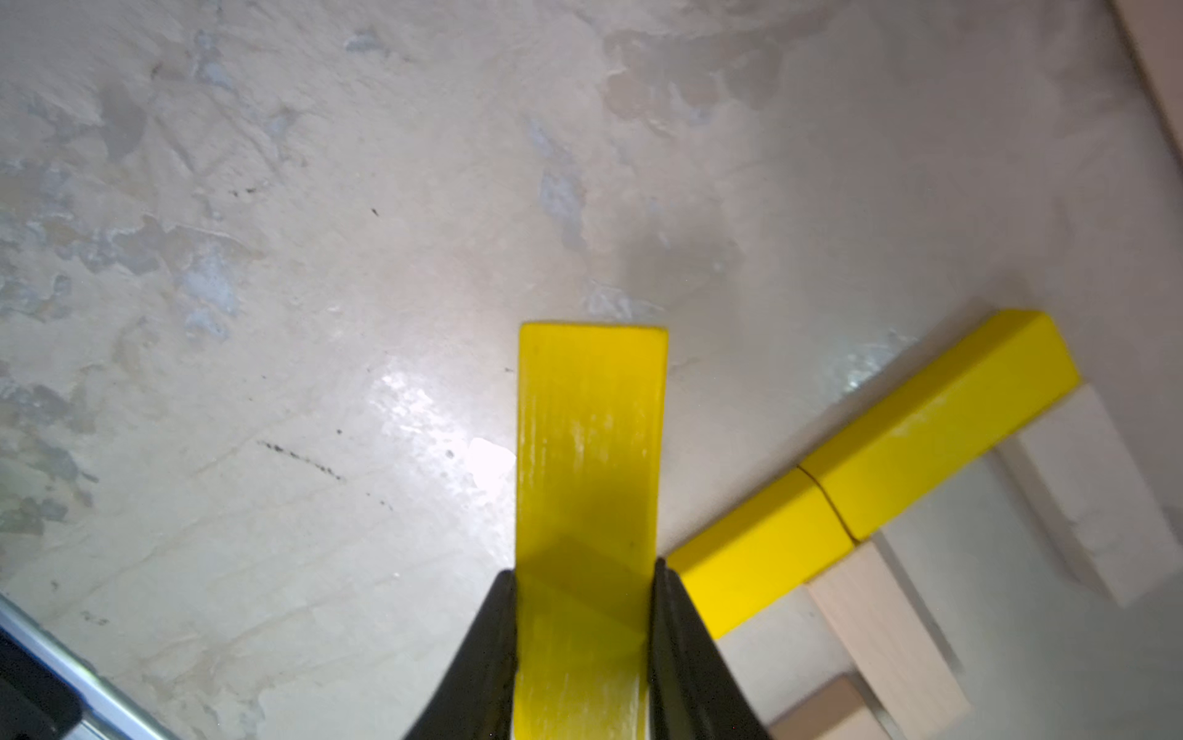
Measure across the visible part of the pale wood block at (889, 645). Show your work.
Actual size ≈ 3.0 cm
Edge pixels: (856, 666), (923, 624)
Apparent size = √((923 - 856)² + (666 - 624)²) = 79 px
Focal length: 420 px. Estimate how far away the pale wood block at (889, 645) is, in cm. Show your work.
Depth = focal length × actual size / apparent size = 420 × 3.0 / 79 = 15.9 cm
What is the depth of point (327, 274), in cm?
14.2
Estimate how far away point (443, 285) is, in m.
0.144
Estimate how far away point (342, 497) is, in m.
0.156
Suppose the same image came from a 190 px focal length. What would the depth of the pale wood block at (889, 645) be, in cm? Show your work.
Depth = focal length × actual size / apparent size = 190 × 3.0 / 79 = 7.2 cm
